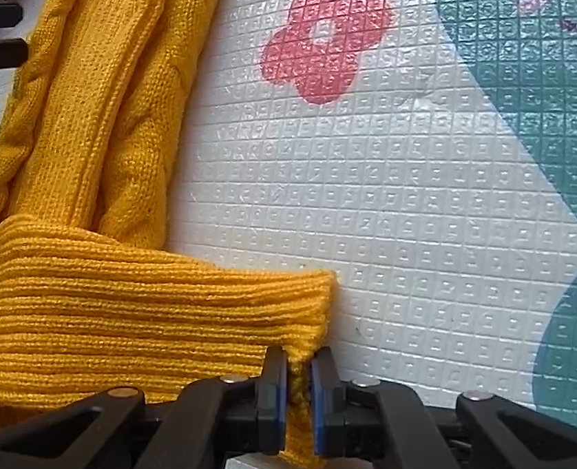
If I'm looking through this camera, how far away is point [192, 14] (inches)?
about 9 inches
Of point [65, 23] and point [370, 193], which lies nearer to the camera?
point [370, 193]
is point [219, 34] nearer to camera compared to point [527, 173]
no
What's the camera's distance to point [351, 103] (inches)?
about 8 inches
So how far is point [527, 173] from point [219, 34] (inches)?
about 6 inches
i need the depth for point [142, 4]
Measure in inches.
about 9 inches
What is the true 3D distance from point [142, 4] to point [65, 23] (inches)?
about 4 inches
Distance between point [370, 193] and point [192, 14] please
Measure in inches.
about 5 inches
